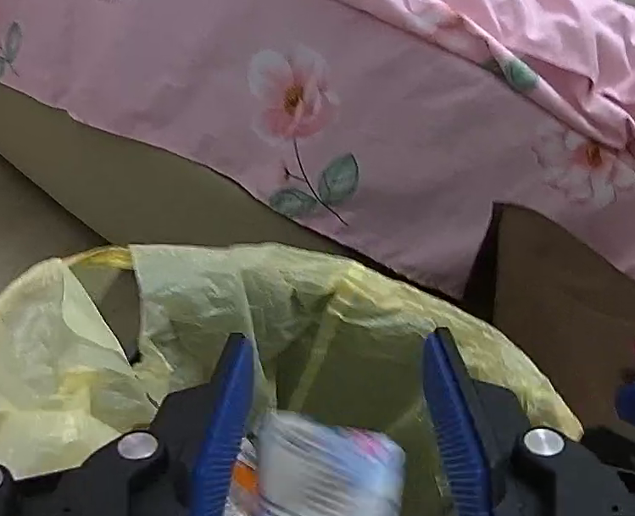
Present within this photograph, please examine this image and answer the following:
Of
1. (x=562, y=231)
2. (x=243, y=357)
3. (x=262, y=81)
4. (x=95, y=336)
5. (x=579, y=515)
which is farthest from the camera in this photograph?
(x=262, y=81)

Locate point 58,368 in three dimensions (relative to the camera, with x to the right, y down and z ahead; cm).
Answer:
(-8.2, 3.6, 14.9)

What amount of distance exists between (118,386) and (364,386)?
0.184 metres

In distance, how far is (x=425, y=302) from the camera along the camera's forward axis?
11.65 inches

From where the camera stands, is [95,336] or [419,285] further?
[419,285]

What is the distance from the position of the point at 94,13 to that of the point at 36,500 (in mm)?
683

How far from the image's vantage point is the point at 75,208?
813 mm

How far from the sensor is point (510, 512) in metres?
0.073

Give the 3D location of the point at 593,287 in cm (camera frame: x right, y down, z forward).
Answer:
(22.6, 2.7, 38.7)

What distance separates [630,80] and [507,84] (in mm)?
132

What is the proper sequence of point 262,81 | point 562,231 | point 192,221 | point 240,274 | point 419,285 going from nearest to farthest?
point 240,274, point 562,231, point 262,81, point 419,285, point 192,221

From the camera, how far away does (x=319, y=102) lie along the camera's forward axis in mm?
541

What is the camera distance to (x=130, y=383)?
0.535ft

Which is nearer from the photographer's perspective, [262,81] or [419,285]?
[262,81]

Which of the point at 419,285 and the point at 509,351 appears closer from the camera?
the point at 509,351

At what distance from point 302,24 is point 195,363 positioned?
389mm

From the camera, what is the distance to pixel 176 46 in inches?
22.63

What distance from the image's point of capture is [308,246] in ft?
2.092

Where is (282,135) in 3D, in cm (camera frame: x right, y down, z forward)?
(-4.0, -13.8, 57.9)

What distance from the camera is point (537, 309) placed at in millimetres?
329

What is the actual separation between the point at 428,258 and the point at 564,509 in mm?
526

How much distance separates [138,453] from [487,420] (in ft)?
0.211

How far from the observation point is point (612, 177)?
45.8cm
